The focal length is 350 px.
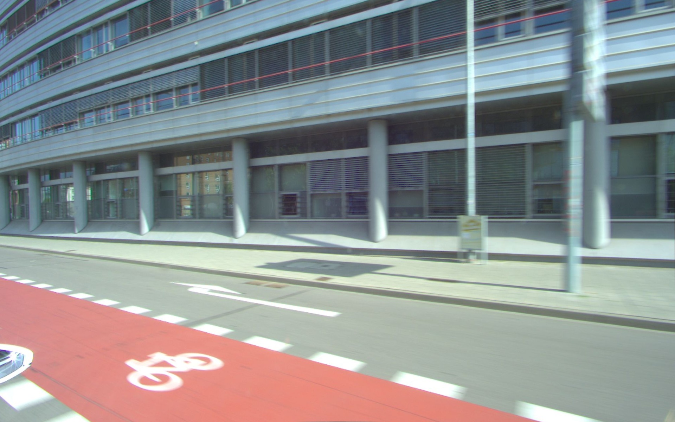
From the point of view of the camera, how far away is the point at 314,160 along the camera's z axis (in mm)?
13203

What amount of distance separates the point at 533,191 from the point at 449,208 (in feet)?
8.02

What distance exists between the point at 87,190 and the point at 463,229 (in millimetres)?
20684

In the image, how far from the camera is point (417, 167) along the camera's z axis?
37.9ft

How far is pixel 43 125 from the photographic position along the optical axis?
20.6m

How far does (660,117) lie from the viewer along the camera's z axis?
8968 mm

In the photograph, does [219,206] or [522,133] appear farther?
[219,206]

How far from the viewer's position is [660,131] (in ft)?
28.8

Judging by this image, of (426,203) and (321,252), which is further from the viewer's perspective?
(321,252)

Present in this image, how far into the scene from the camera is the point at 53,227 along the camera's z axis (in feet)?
70.6

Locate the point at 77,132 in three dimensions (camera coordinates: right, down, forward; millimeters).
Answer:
(-13948, -4356, 18460)

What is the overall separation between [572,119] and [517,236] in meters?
4.54

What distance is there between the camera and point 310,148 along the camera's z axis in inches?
531

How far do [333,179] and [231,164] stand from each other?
16.6 ft

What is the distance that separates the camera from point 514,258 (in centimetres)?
962

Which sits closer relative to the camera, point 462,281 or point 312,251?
point 462,281

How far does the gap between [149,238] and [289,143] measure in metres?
8.30

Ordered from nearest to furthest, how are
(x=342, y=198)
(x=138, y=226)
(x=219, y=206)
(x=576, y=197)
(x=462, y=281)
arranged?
1. (x=576, y=197)
2. (x=462, y=281)
3. (x=342, y=198)
4. (x=219, y=206)
5. (x=138, y=226)

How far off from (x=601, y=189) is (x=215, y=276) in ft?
33.6

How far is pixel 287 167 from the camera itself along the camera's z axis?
46.7ft

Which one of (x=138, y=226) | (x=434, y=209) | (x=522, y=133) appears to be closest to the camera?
(x=522, y=133)

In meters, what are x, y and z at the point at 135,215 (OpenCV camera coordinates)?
(-10.72, -0.11, 18.27)

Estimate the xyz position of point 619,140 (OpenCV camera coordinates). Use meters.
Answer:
(7.73, -2.02, 9.48)
